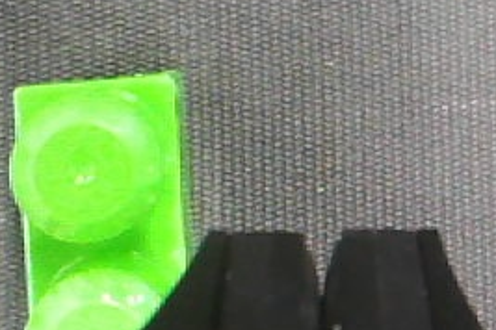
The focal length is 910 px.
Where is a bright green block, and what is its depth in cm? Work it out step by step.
Position in the image: (97, 145)
Edges: (25, 243), (185, 236)
Apparent size = sqrt((185 - 25)^2 + (243 - 236)^2) = 160 px
Physical size: about 3.1 cm
Distance from the camera = focal length * physical size / apparent size = 910 * 3.1 / 160 = 17.6 cm
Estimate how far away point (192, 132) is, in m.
0.223
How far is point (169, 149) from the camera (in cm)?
18.5
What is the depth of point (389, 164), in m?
0.227
